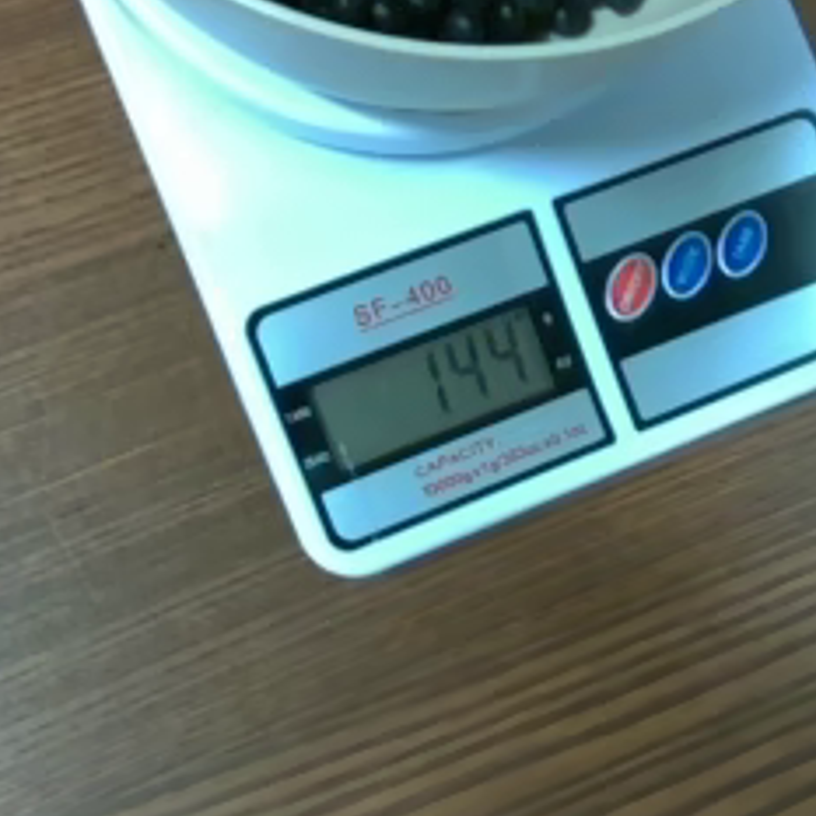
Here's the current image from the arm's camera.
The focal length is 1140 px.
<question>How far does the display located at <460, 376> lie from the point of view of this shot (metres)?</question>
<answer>About 0.251 m.</answer>
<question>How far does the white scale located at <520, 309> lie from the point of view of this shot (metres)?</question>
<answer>About 0.253 m.</answer>
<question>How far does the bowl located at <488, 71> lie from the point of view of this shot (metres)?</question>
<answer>About 0.177 m.</answer>
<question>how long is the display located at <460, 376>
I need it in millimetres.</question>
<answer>About 50 mm, I think.</answer>
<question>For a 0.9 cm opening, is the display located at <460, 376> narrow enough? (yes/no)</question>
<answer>no</answer>
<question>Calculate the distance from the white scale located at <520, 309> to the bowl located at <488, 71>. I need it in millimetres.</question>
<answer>The distance is about 81 mm.</answer>
